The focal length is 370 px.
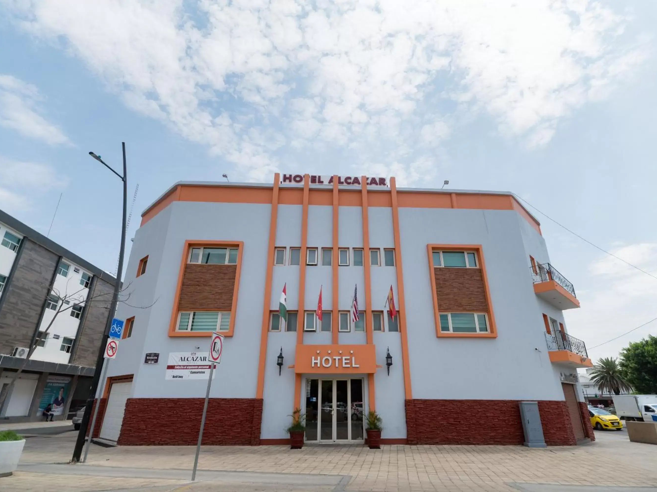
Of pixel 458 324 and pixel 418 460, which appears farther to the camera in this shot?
pixel 458 324

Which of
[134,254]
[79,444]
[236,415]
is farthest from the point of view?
[134,254]

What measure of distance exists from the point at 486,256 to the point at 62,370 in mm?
35402

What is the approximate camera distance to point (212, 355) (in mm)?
9327

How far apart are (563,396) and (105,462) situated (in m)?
18.9

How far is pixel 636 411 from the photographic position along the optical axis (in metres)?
30.9

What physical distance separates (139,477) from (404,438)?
34.2 feet

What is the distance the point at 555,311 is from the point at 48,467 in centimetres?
2307

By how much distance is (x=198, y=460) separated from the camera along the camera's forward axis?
12208mm

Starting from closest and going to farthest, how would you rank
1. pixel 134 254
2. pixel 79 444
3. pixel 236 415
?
pixel 79 444, pixel 236 415, pixel 134 254

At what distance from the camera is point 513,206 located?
20.0 m

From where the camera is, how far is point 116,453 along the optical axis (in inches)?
548

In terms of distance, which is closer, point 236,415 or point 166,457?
point 166,457

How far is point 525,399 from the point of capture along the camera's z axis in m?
16.2

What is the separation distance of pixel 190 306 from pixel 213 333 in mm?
9332

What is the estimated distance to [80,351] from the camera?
36.0 m

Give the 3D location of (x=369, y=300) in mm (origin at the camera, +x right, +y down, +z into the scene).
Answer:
(2007, 2656, 17537)

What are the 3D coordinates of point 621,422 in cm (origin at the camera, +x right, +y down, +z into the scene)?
(2307, 1394, 2797)

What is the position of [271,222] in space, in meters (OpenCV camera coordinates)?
(-2.99, -1.25, 19.23)

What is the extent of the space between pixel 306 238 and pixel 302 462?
403 inches

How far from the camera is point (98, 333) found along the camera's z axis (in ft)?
125

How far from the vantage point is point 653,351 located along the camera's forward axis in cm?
4064

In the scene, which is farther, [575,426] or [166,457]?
[575,426]
